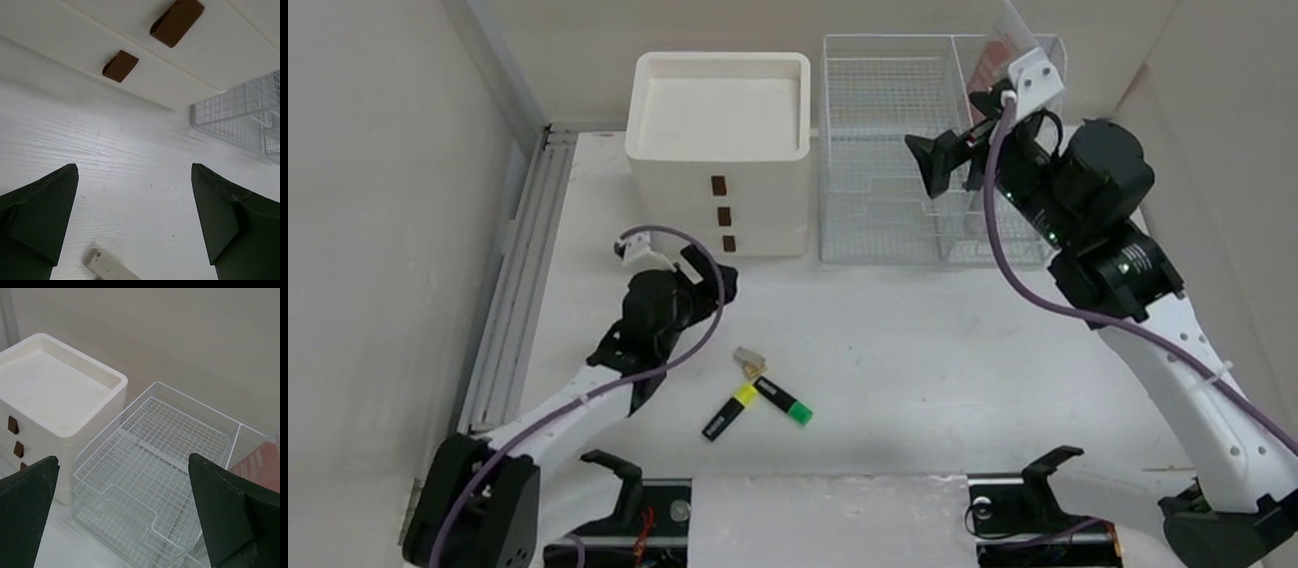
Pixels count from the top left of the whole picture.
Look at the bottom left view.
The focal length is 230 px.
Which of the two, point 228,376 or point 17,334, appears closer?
point 228,376

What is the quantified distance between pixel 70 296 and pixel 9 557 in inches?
26.19

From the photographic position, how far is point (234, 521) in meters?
0.08

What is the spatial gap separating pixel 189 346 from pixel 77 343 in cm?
34.6

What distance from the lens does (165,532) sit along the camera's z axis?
21.86 inches

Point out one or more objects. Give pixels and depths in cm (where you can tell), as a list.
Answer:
- wire-mesh rack (159,457)
- red sheet (273,459): 42.9 cm

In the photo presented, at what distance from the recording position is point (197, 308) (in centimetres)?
46.5

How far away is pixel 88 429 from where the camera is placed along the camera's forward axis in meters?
0.42

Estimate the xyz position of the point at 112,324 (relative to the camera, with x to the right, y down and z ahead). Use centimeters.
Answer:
(-7.0, -26.3, 58.6)

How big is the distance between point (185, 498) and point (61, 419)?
38.9cm

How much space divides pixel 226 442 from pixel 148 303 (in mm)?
366

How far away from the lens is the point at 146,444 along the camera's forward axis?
72.2 cm

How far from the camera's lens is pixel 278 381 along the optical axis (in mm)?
464

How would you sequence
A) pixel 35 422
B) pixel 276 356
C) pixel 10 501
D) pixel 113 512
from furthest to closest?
pixel 113 512
pixel 276 356
pixel 35 422
pixel 10 501

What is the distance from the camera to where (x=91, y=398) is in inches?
18.46

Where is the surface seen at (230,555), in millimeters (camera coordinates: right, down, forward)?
(35, 49, 89)

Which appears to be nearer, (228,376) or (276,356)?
(276,356)

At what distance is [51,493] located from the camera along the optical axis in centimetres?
13.4
